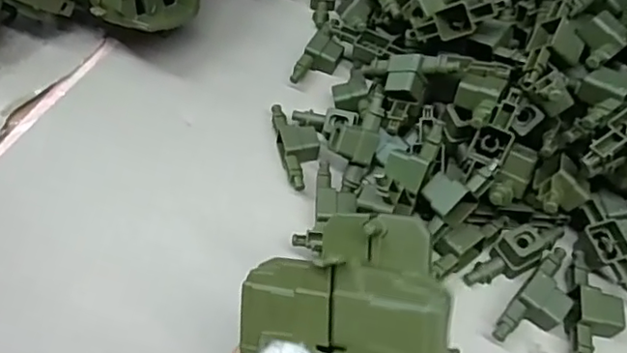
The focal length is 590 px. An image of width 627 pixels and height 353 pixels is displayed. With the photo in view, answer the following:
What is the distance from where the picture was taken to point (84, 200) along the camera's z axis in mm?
382

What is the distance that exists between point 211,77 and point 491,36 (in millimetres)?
201

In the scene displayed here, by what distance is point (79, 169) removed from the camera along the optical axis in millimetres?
394

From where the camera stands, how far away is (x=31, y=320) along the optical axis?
0.344m

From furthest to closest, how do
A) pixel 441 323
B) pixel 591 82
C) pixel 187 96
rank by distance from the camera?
pixel 187 96, pixel 591 82, pixel 441 323

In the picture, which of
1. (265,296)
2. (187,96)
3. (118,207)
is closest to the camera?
(265,296)

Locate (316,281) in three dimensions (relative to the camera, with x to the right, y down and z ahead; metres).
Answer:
(0.001, 0.037, 0.208)

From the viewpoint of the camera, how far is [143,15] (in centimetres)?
40.2

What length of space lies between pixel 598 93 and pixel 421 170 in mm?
104

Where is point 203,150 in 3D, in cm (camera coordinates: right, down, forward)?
(-7.6, -1.8, 40.1)

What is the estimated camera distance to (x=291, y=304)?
214 millimetres

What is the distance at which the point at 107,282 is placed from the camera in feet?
1.170

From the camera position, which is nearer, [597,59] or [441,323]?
[441,323]

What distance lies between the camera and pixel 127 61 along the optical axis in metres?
0.451

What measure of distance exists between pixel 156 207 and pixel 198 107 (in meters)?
0.084

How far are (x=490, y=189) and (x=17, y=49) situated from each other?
378mm

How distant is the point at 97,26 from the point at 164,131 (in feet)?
0.418

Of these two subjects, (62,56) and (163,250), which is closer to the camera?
(163,250)

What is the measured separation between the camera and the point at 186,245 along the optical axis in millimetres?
363

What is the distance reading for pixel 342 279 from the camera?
0.205 meters

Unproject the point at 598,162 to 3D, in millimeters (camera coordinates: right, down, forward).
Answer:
(149, -7, 314)

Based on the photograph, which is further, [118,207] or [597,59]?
[118,207]

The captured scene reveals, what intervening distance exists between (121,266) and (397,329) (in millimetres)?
220
